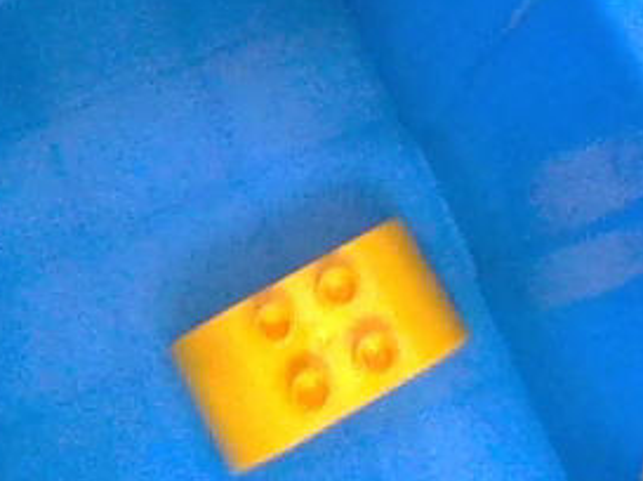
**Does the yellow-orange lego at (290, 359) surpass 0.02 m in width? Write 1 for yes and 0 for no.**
1

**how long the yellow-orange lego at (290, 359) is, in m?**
0.061

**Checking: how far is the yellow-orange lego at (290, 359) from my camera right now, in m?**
0.201

